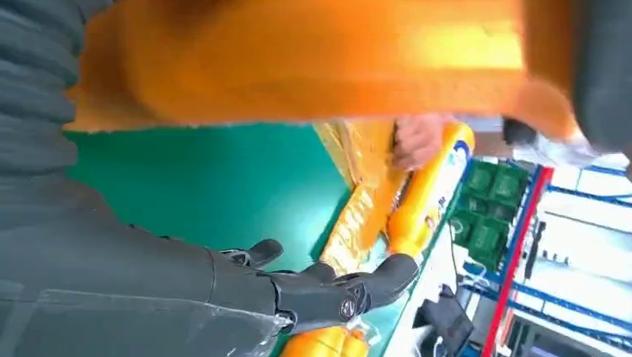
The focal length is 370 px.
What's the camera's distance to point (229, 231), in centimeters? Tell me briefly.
Point (229, 231) has a depth from the camera of 35.0 cm.
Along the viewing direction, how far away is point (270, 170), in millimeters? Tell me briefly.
Point (270, 170) lies at roughly 382 mm from the camera.
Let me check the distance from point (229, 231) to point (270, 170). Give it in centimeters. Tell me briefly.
The distance separating point (229, 231) and point (270, 170) is roughly 7.5 cm.
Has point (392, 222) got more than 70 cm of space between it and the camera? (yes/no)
no
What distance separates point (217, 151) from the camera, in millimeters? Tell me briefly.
From where the picture was taken, point (217, 151) is about 327 mm away.
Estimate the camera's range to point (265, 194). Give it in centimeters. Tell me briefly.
In camera coordinates, point (265, 194) has a depth of 38.1 cm.
